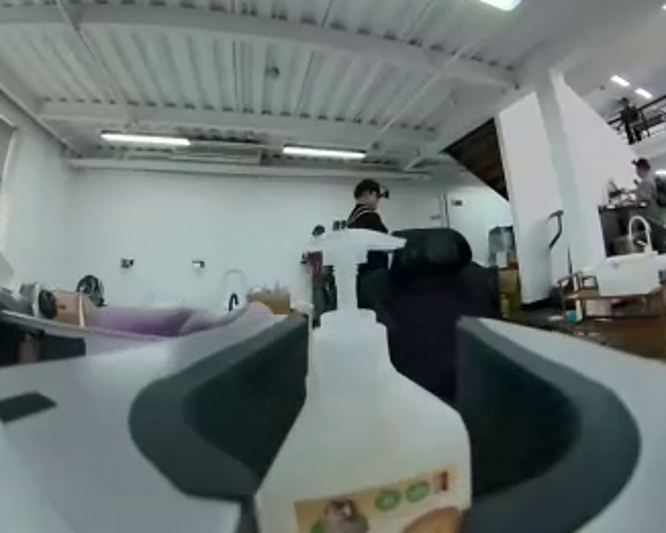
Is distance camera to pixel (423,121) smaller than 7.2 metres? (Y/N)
Y
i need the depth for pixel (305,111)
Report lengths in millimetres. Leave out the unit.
3615
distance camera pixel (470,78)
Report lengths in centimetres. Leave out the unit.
245.4
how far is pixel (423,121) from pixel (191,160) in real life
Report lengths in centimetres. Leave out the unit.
365.1
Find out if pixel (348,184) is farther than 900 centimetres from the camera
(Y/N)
N
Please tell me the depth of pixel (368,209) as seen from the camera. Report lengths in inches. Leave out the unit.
96.8
